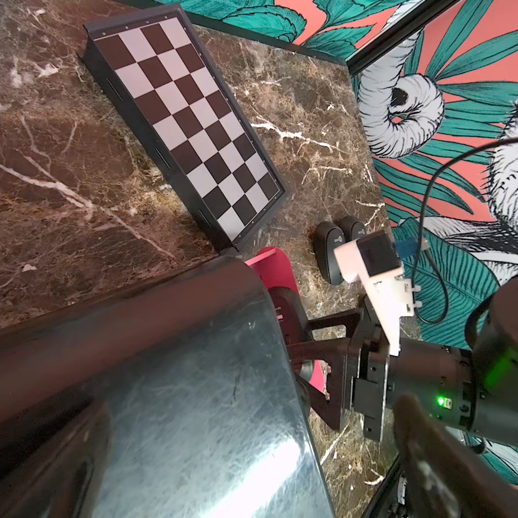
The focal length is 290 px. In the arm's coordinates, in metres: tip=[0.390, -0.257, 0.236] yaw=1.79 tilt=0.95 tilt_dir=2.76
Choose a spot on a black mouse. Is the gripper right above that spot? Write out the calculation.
Black mouse: pixel (326, 240)
Going straight down, the gripper lands at: (201, 398)
Error right in the image ≈ 0.294 m
Error up in the image ≈ 0.156 m
Image right, in the arm's axes = (cos(yaw), sin(yaw)) = (cos(1.79), sin(1.79)) = (-0.217, 0.976)
Image up, in the arm's axes = (-sin(yaw), cos(yaw)) = (-0.976, -0.217)
Move = error right × image right + error up × image up = 0.294 × (-0.217, 0.976) + 0.156 × (-0.976, -0.217) = (-0.216, 0.253) m
New position = tip + move = (0.390, -0.257) + (-0.216, 0.253) = (0.174, -0.004) m
Distance to move = √((-0.216)² + 0.253²) = 0.333 m
Lined up (within 0.02 m)? 0.333 ≥ 0.02, so no
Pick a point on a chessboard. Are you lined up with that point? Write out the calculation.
Chessboard: pixel (181, 112)
Going straight down, the gripper lands at: (201, 398)
Error right in the image ≈ 0.041 m (measured in the arm's xy plane; from this camera angle, the point appears left of the landing spot)
Error up in the image ≈ 0.241 m
Image right, in the arm's axes = (cos(yaw), sin(yaw)) = (cos(1.79), sin(1.79)) = (-0.217, 0.976)
Image up, in the arm's axes = (-sin(yaw), cos(yaw)) = (-0.976, -0.217)
Move = error right × image right + error up × image up = 0.041 × (-0.217, 0.976) + 0.241 × (-0.976, -0.217) = (-0.244, -0.012) m
New position = tip + move = (0.390, -0.257) + (-0.244, -0.012) = (0.146, -0.269) m
Distance to move = √((-0.244)² + (-0.012)²) = 0.244 m
Lined up (within 0.02 m)? 0.244 ≥ 0.02, so no
